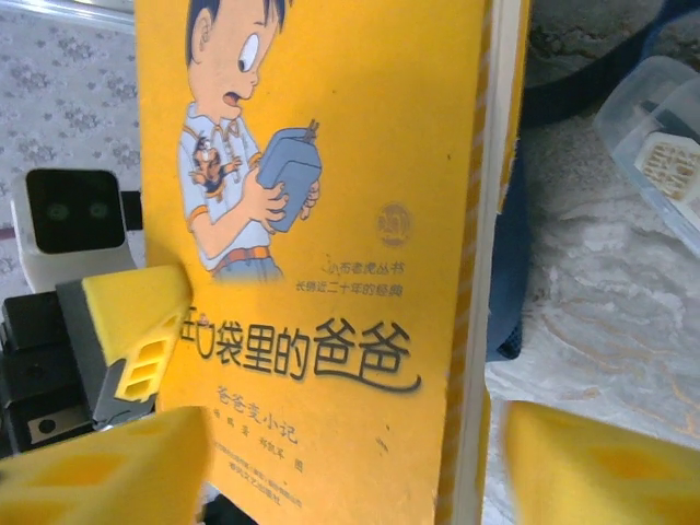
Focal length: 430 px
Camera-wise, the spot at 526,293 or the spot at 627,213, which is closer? The spot at 627,213
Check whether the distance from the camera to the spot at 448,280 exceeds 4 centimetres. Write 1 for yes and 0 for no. 1
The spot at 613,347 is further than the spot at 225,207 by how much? 10.5 centimetres
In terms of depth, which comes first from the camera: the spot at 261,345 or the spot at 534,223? The spot at 261,345
